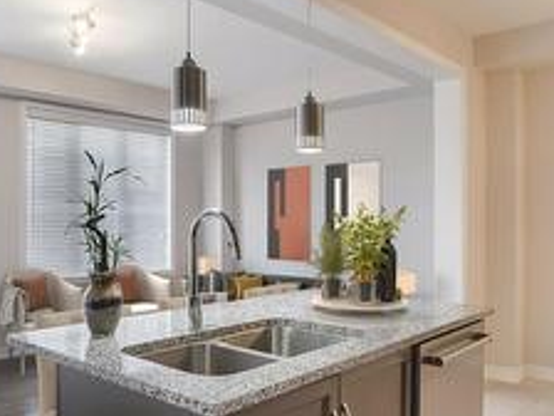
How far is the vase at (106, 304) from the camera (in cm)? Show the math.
Endpoints: (103, 271), (103, 338)
Physical span ~ 22.1 cm
Span in pixels = 338 - 271 = 67 px
Focal length ~ 550 px
Depth = focal length * physical span / span in pixels = 550 * 22.1 / 67 = 181.4 cm
